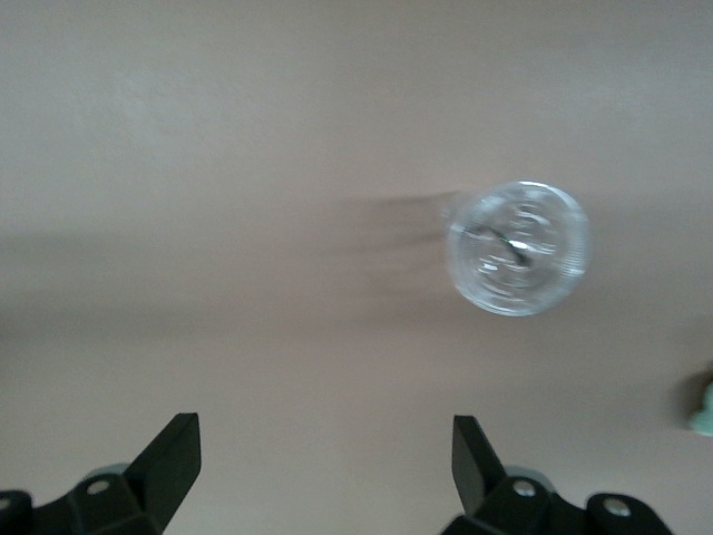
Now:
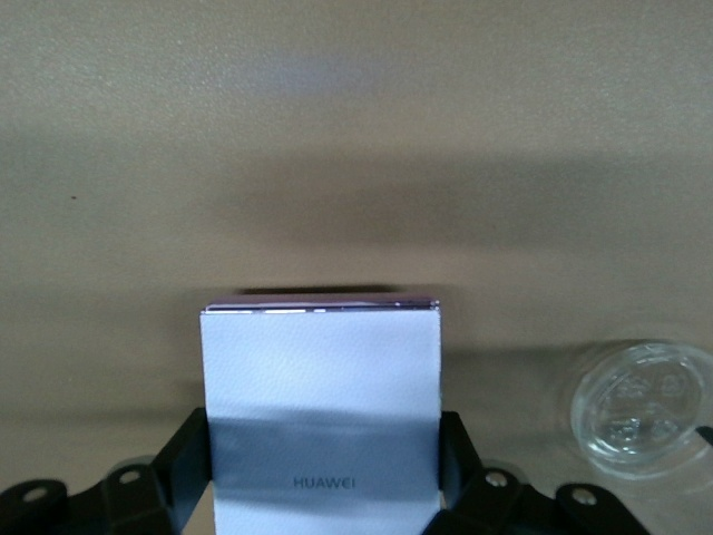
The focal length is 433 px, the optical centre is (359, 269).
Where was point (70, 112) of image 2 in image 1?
[251, 119]
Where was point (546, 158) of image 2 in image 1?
[411, 122]
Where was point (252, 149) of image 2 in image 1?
[310, 127]
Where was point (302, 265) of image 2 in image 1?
[329, 167]
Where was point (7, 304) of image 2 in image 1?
[226, 189]
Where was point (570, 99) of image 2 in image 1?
[416, 101]
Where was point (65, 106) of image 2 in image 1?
[249, 117]
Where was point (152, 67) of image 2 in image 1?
[277, 102]
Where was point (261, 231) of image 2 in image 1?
[314, 155]
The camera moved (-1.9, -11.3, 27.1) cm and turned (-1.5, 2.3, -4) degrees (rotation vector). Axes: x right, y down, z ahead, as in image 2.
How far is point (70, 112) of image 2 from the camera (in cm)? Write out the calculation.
In image 1: (251, 119)
Lens distortion: small
With the camera's turn undone = (251, 119) rotated by (1.5, -2.3, 4) degrees = (243, 97)
Disparity in x = 243 - 70 = 173 px
Pixels from centre = 243 - 359 = -116 px
Depth = (focal length × move right - pixels from centre × move ahead) / disparity = (433 × (-1.9) - (-116) × 27.1) / 173 = (-822.7 - (-3143.6)) / 173 = 2320.9 / 173 = 13.4 cm
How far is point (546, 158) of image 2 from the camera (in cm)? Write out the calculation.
In image 1: (411, 122)
Lens distortion: small
With the camera's turn undone = (411, 122) rotated by (1.5, -2.3, 4) degrees = (404, 113)
Disparity in x = 404 - 546 = -142 px
Pixels from centre = 404 - 359 = 45 px
Depth = (focal length × move right - pixels from centre × move ahead) / disparity = (433 × (-1.9) - 45 × 27.1) / (-142) = (-822.7 - 1219.5) / (-142) = -2042.2 / (-142) = 14.4 cm
